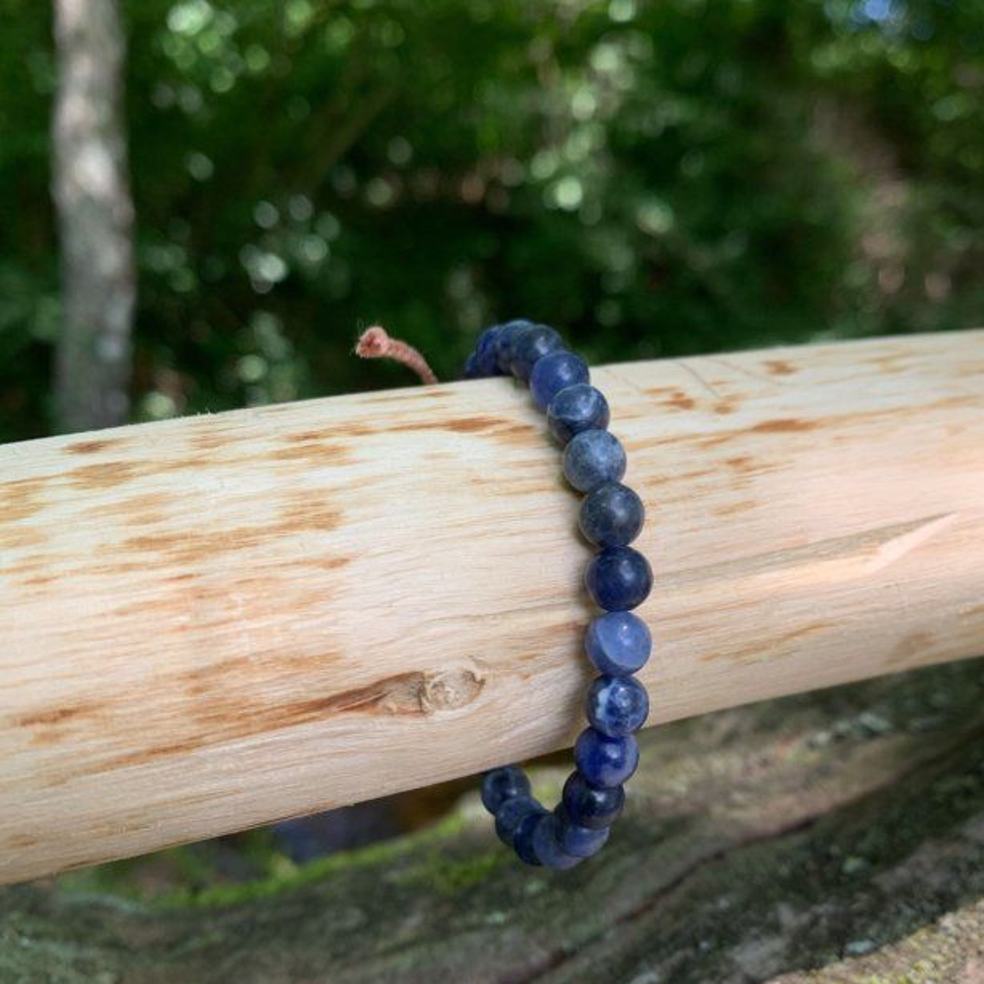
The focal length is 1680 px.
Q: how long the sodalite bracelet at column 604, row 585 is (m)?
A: About 0.066 m, I think.
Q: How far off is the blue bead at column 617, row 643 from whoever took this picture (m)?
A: I'd estimate 0.203 m.
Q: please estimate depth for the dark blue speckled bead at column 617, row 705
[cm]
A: Estimated at 20.6 cm.
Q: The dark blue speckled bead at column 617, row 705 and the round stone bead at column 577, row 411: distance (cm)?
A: 3.7 cm
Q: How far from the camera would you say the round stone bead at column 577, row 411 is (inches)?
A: Somewhere near 8.3 in.
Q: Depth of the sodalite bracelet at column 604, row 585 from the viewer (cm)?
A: It's 20.2 cm away.
